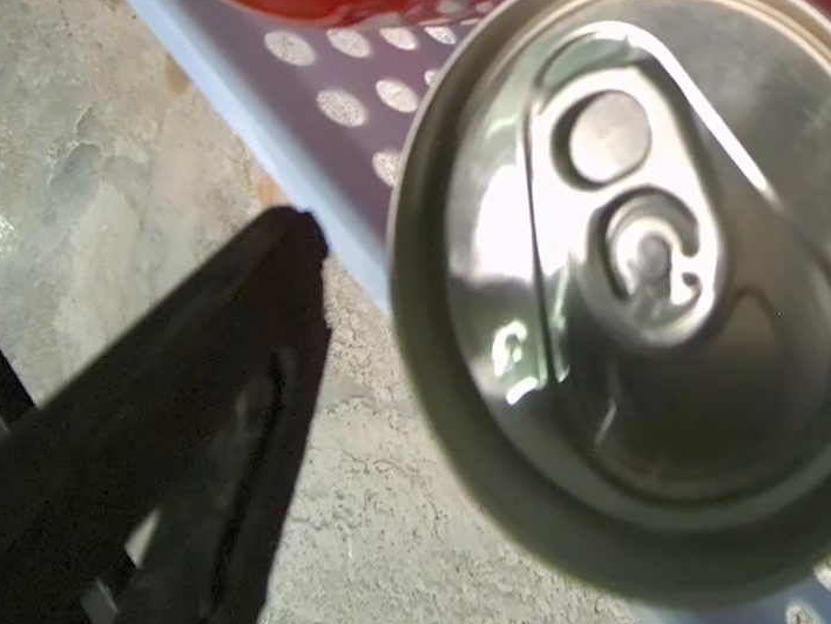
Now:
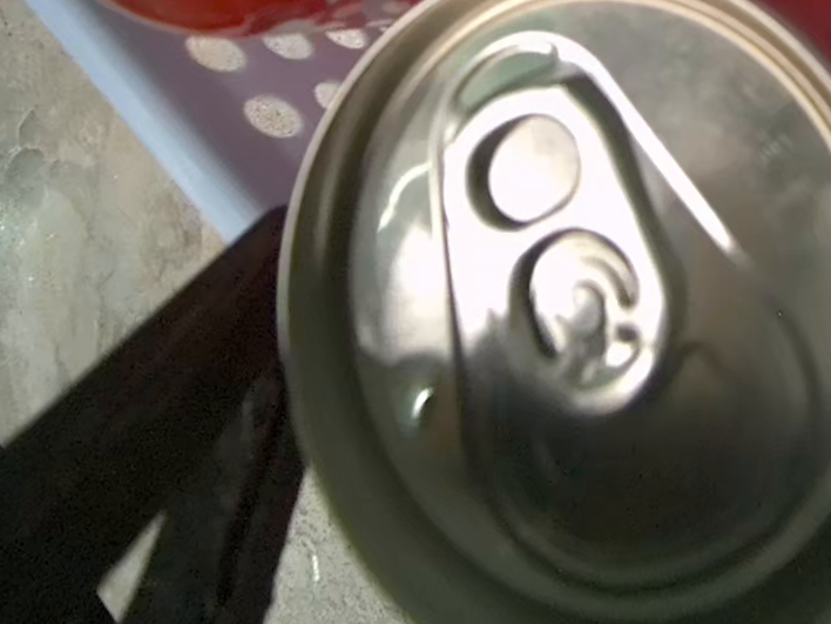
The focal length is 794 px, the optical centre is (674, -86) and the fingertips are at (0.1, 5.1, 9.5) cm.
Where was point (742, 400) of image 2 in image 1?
[788, 337]
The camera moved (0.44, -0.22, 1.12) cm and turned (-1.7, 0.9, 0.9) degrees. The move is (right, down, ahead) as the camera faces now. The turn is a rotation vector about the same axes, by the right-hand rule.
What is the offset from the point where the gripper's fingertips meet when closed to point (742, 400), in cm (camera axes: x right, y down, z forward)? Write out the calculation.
Match in image 1: (788, 337)
Lens distortion: small
Corrected for the turn = (788, 337) rotated by (1.7, -0.9, -0.9) degrees = (780, 305)
Disparity in y = 305 - 400 = -95 px
Pixels from centre = 305 - (-86) = 391 px
Depth = (focal length * move down - pixels from centre * move ahead) / disparity = (794 * (-0.22) - 391 * 1.12) / (-95) = (-174.68 - 437.92) / (-95) = -612.6 / (-95) = 6.4 cm
Right of the camera: about 0.5 cm
Down from the camera: about 3.7 cm
From the fingertips = (right, down, depth) - fingertips = (0.5, 3.7, 6.4) - (0.1, 5.1, 9.5) = (0.4, -1.4, -3.1) cm
Is that point where the fingertips would close? no
